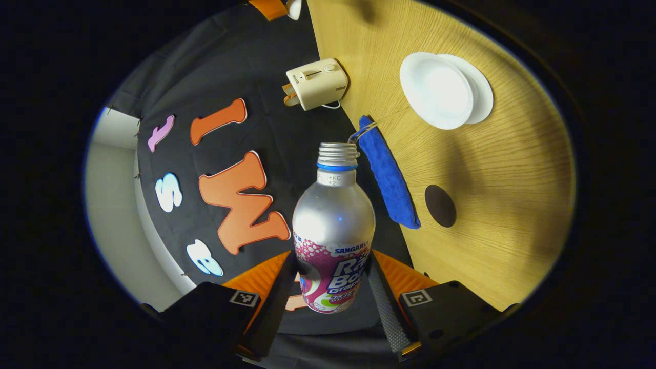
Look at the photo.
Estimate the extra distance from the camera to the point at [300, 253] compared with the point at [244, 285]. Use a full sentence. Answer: How much farther the point at [300, 253] is than the point at [244, 285] from the camera: 3.0 cm.
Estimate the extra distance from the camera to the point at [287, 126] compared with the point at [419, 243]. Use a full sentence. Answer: How much farther the point at [287, 126] is than the point at [419, 243] from the camera: 11.6 cm.
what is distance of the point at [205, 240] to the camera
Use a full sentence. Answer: The estimated depth of the point at [205, 240] from the camera is 55.9 cm.
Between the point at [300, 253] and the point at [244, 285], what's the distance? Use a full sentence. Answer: The straight-line distance between the point at [300, 253] and the point at [244, 285] is 4.9 cm.
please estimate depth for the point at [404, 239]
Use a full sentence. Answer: The point at [404, 239] lies at roughly 52.6 cm from the camera.
